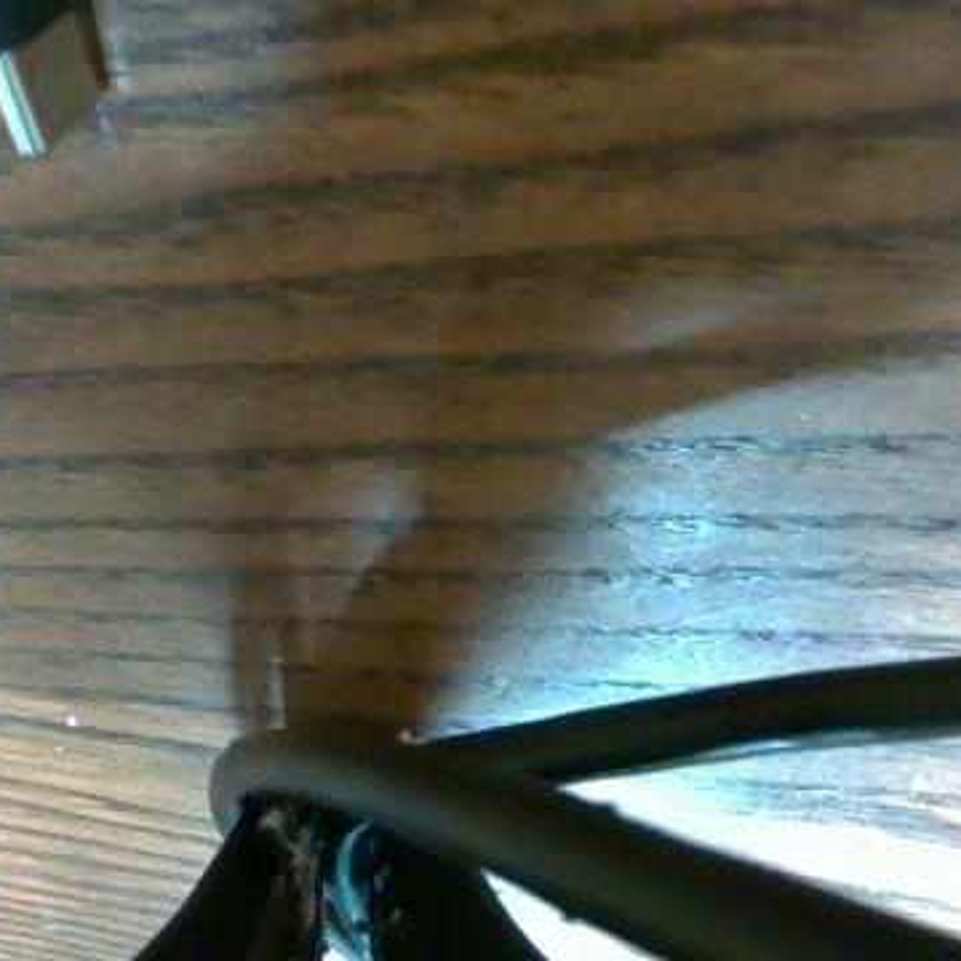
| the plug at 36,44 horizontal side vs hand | Left |
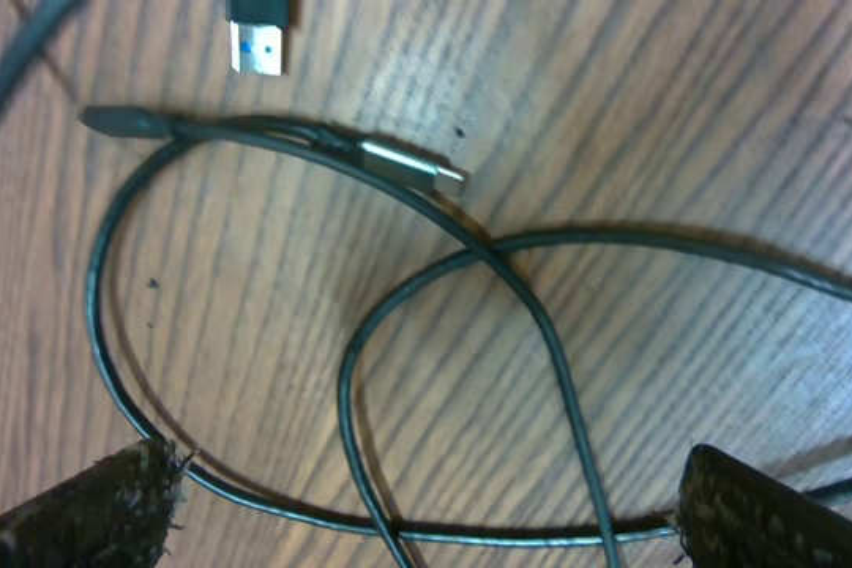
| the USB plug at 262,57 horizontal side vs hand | Left |
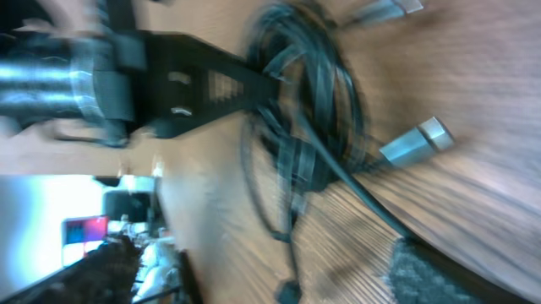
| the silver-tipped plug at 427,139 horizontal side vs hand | Right |
